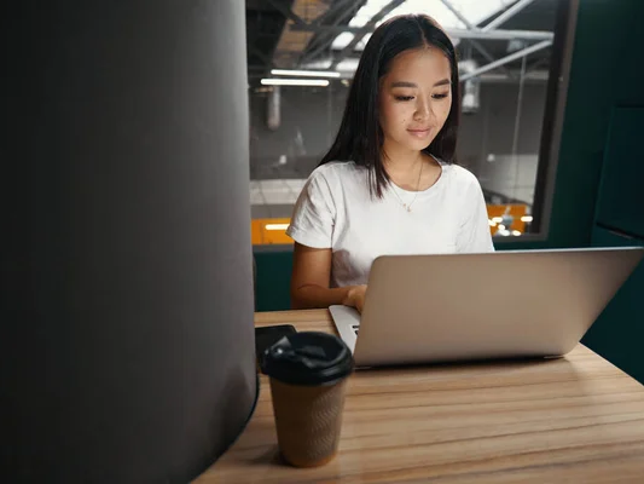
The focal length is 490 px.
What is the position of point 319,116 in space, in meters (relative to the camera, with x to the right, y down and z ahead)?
(-0.02, -1.15, 4.52)

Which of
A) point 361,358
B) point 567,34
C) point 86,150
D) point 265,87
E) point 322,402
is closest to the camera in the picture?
point 86,150

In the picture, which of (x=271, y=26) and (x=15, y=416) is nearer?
(x=15, y=416)

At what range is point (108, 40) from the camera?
471 millimetres

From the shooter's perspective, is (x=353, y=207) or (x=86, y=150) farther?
(x=353, y=207)

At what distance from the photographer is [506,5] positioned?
13.7 feet

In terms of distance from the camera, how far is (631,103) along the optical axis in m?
3.13

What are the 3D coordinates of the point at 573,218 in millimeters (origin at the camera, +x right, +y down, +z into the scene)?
(1713, -160, 3367)

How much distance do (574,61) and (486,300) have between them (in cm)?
294

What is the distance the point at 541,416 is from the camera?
2.58 ft

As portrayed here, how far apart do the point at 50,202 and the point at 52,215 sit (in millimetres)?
13

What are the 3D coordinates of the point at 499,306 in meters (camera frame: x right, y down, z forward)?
(0.31, 0.11, 0.86)

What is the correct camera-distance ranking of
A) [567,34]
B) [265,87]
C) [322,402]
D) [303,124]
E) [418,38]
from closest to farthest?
[322,402]
[418,38]
[567,34]
[265,87]
[303,124]

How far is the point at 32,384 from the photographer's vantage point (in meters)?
0.50

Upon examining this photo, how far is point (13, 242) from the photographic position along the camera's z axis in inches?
18.3

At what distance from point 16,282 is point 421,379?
0.66 metres

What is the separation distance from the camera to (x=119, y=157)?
499 millimetres

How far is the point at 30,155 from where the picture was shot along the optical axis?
455 mm

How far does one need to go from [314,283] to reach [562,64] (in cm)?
256

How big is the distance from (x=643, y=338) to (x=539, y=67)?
191 centimetres

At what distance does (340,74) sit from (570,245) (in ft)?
7.22

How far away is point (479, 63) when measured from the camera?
6.25m

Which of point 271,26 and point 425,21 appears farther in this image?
point 271,26
